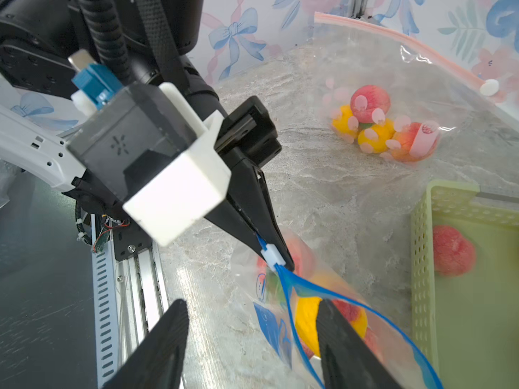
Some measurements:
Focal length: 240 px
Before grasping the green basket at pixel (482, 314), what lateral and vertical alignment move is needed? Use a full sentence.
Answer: Lining up the fingers on the green basket means moving them 321 millimeters right and 224 millimeters down.
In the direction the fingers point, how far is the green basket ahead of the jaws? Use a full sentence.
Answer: Along the tool axis, the green basket sits beyond the tool tip by 159 millimeters.
